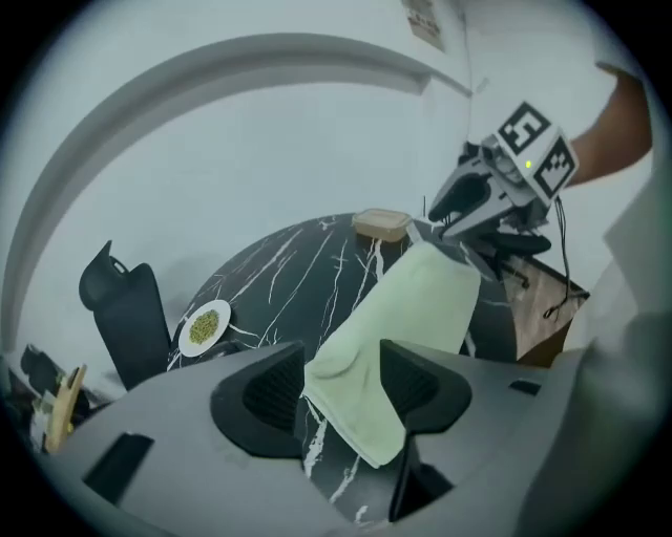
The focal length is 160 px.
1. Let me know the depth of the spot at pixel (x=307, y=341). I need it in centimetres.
24.1 centimetres.
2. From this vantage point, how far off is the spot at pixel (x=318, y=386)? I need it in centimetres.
18.0 centimetres.
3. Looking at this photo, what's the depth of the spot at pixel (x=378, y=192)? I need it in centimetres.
91.4 centimetres.
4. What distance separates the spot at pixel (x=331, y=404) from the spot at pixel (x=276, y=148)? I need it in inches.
32.5 inches.
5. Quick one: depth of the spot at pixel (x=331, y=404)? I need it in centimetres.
16.1 centimetres.
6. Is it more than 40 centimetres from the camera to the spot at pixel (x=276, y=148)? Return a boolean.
True
